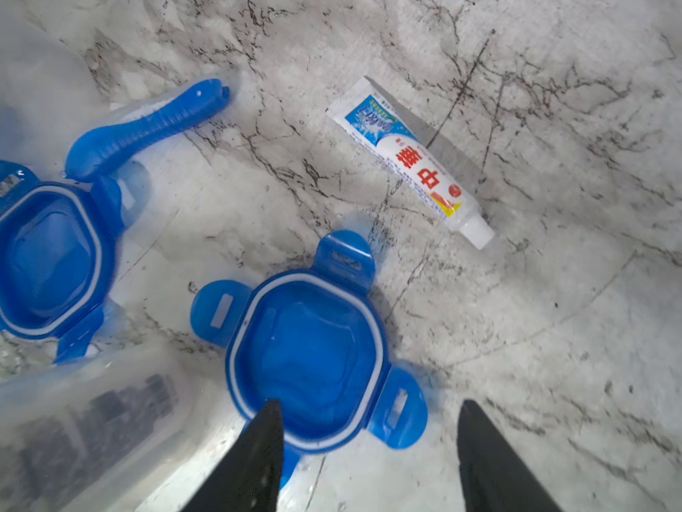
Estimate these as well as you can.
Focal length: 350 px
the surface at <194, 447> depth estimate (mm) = 213
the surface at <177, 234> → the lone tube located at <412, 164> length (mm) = 146
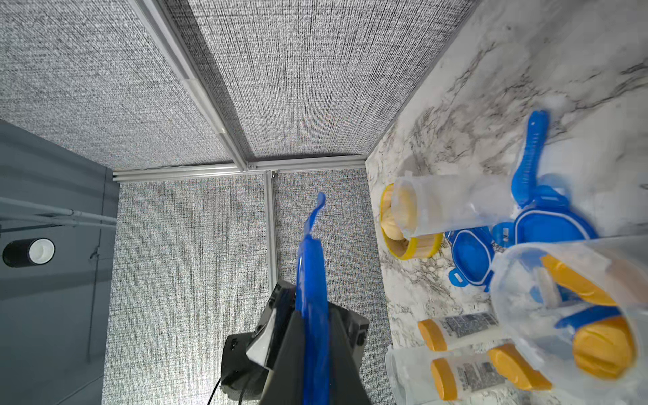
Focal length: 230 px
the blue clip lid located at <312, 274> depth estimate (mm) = 90
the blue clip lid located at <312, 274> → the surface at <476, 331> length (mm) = 352
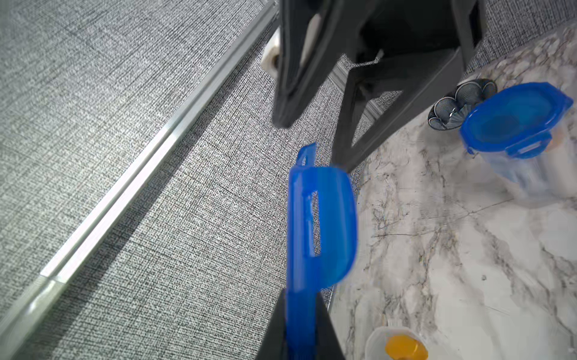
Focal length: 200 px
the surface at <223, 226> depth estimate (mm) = 428
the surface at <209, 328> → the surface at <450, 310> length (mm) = 407
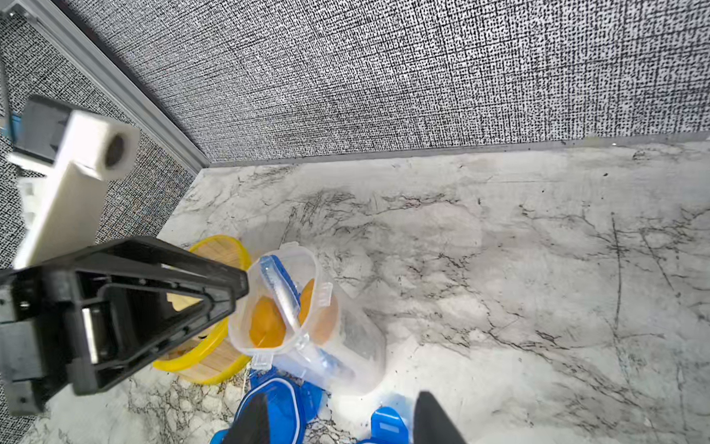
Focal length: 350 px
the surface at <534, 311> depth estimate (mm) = 307
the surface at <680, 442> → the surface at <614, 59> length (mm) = 267
